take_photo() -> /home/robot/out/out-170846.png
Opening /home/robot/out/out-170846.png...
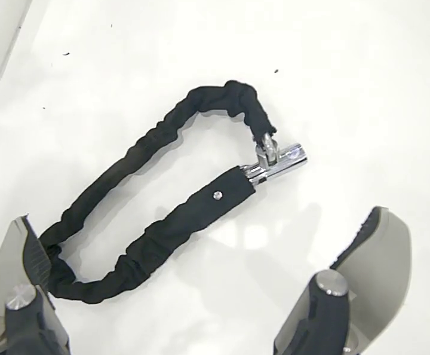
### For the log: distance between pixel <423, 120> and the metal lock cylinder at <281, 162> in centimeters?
11.7cm.

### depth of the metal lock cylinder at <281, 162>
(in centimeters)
23.9cm.

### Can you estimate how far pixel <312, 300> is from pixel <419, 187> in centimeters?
20.5cm.

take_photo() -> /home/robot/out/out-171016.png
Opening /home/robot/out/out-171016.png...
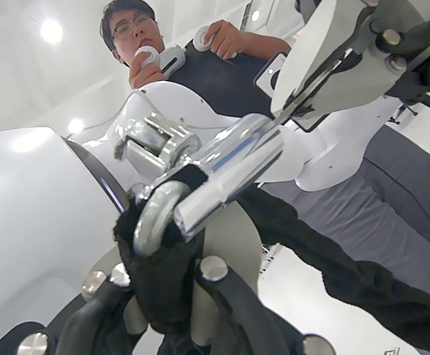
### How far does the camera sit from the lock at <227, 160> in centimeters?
8.2cm.

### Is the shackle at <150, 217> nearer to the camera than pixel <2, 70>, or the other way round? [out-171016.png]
The shackle at <150, 217>.

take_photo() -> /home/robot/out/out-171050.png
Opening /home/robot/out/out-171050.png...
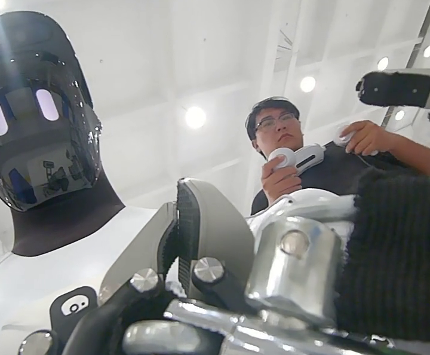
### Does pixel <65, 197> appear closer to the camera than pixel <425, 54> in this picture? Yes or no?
Yes.

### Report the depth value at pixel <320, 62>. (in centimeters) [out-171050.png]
401.1cm.

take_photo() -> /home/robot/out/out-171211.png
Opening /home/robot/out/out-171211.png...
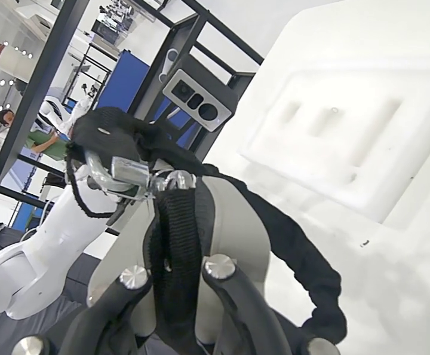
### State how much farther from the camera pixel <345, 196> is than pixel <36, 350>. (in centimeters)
31.8cm.

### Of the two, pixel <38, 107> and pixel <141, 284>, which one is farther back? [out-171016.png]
Pixel <38, 107>.

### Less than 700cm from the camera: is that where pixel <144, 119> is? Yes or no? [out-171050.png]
Yes.

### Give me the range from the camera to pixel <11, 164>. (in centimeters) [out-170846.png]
29.5cm.

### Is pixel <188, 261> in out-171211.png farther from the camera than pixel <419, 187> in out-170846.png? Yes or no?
No.

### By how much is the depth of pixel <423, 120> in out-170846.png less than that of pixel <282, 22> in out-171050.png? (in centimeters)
346.3cm.

